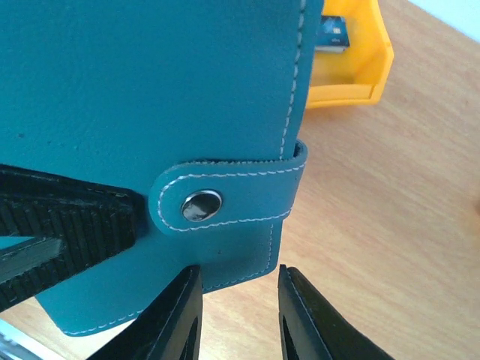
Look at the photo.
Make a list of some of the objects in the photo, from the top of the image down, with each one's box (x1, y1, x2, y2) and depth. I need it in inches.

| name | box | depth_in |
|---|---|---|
| yellow plastic bin | [307, 0, 394, 109] | 16.7 |
| dark blue box | [315, 16, 350, 53] | 17.1 |

